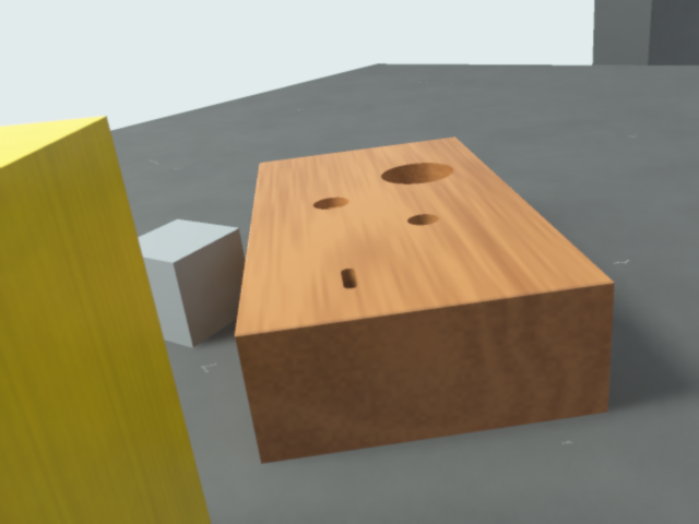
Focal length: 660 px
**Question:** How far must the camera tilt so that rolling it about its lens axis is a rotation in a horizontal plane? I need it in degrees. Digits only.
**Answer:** 67

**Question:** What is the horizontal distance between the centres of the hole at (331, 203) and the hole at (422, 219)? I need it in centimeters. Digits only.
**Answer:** 4.9

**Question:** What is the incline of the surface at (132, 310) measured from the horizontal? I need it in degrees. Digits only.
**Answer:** 90

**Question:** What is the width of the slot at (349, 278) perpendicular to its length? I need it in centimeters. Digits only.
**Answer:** 0.5

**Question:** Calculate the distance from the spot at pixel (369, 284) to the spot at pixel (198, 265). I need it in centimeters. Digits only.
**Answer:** 9.6

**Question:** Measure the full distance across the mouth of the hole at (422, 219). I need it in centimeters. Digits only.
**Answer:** 1.2

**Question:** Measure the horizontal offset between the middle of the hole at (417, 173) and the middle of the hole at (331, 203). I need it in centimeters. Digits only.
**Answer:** 5.2

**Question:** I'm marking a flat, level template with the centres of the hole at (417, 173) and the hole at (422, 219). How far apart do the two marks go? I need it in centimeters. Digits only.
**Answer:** 6.5

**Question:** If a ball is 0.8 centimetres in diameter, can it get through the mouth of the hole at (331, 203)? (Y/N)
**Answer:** Y

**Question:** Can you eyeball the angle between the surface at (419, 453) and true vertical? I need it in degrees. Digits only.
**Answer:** 90

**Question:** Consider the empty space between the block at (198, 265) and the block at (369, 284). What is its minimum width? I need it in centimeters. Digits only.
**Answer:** 0.7

